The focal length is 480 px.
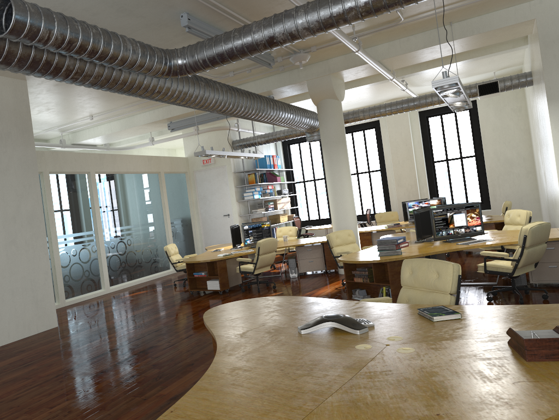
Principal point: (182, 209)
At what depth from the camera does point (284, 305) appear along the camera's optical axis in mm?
4511

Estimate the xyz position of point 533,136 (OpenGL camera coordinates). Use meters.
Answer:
(9.13, 1.90, -12.62)

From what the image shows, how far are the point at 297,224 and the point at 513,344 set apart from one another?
43.4 feet

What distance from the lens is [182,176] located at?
50.8 feet

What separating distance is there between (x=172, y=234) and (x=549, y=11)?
33.0 ft

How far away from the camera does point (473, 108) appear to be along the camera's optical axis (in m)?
14.6

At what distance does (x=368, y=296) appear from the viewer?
7.19m

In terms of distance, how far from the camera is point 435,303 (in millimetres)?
4165

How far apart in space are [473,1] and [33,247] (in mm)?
8177

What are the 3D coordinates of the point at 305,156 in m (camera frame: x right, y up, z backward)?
(5.83, 2.53, -23.01)

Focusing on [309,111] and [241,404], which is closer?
[241,404]

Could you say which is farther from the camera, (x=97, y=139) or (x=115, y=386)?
(x=97, y=139)

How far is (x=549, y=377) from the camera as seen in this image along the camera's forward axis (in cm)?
224

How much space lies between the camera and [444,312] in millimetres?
3422

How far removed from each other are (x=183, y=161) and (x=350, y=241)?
24.6 feet

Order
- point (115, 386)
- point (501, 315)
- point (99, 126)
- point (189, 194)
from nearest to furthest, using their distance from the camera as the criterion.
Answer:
point (501, 315)
point (115, 386)
point (99, 126)
point (189, 194)

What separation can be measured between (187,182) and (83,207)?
4711 millimetres

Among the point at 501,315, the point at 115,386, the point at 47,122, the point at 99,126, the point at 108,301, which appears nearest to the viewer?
the point at 501,315

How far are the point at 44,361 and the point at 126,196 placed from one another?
7.07 m

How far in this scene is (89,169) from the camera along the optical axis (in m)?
12.0

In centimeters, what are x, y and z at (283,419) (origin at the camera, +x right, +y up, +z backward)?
(45, -93, -216)

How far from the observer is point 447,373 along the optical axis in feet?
7.99

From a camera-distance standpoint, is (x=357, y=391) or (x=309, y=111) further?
(x=309, y=111)
